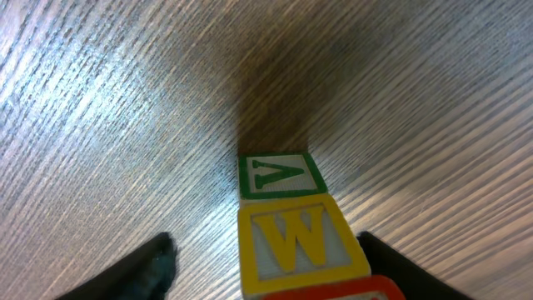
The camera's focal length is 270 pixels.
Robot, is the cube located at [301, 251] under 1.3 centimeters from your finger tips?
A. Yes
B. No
B
